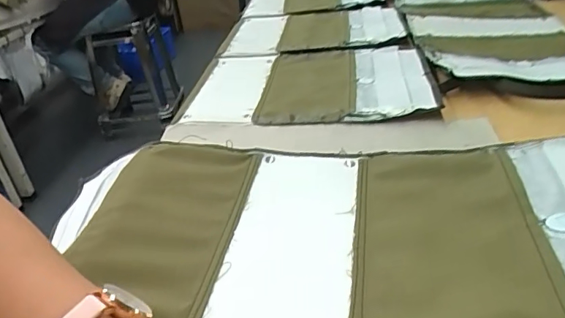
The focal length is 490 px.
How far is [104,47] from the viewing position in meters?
2.268

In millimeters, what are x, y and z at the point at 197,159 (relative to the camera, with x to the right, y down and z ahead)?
(-79, 0, 452)

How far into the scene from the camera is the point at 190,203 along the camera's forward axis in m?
0.400

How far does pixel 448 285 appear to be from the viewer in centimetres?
30.0

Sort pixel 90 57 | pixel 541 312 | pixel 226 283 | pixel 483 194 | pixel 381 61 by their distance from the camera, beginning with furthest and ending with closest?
pixel 90 57 → pixel 381 61 → pixel 226 283 → pixel 483 194 → pixel 541 312

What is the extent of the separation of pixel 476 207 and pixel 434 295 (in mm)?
97

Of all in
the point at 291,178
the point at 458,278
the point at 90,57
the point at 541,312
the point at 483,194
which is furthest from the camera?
the point at 90,57

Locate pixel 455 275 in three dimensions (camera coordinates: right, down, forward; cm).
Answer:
(10.9, 7.3, 30.8)

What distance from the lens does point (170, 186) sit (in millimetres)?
419

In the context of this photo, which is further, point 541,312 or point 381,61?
point 381,61

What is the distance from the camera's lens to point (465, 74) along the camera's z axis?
0.594 meters

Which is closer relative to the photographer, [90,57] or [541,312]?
[541,312]

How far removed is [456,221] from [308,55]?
471mm

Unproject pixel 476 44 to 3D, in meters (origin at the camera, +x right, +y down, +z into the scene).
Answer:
(0.299, -0.177, 0.752)

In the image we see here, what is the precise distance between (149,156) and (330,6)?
0.686 metres

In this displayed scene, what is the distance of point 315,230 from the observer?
1.675 ft

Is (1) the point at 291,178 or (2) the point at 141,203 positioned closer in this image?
(2) the point at 141,203

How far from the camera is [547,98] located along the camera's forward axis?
55.3 cm

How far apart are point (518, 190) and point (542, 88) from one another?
0.258 metres

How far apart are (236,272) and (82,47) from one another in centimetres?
201.6

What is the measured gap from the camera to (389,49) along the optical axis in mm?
743

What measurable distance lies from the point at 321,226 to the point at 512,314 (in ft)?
0.847

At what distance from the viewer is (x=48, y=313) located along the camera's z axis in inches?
8.58
